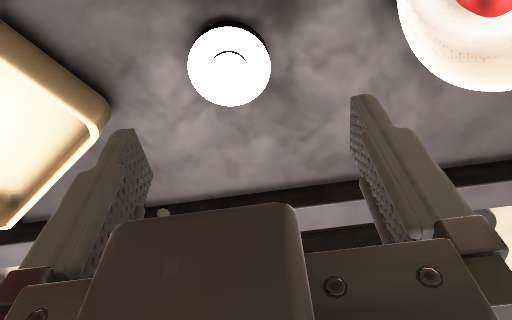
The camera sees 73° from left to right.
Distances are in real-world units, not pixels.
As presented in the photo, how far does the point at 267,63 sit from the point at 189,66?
0.049 meters

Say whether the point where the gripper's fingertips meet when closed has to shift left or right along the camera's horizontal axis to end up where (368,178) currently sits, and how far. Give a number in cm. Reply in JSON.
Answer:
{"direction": "right", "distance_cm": 4.9}

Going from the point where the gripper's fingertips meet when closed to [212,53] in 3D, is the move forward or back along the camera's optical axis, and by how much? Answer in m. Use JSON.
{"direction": "forward", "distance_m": 0.052}

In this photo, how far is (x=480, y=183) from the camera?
0.873 ft

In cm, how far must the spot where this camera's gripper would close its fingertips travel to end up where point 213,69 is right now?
7.4

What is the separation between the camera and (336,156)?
276 mm

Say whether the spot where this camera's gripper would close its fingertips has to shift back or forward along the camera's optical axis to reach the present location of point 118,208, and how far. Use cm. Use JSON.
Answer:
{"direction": "back", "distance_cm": 3.0}

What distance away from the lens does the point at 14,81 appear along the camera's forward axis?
22.5 cm

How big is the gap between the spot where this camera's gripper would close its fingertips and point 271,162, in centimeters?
12.2

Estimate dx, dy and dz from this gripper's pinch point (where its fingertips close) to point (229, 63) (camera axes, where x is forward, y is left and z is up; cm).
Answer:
(5.2, 1.1, 4.9)

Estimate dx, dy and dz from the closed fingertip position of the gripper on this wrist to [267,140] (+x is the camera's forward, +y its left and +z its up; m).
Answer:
(0.107, -0.014, 0.005)

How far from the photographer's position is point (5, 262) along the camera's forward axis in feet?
0.997

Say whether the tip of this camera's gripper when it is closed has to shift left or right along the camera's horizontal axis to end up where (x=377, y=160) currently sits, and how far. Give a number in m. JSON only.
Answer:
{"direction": "right", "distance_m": 0.044}

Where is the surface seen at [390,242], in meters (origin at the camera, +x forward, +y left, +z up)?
(0.112, -0.044, -0.027)

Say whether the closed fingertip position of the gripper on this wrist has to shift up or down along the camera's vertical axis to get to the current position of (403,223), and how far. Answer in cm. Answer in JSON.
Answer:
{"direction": "down", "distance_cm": 2.7}

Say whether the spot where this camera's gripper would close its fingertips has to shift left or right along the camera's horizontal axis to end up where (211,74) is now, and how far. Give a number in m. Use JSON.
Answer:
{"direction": "left", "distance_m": 0.023}

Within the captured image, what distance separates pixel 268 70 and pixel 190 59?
1.92 inches

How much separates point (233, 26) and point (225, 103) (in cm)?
5.0

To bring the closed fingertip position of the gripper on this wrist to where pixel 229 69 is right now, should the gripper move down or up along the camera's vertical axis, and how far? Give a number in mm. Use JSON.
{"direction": "up", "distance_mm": 46}

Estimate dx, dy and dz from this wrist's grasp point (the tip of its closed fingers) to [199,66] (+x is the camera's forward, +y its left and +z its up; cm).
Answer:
(5.6, 3.0, 4.8)
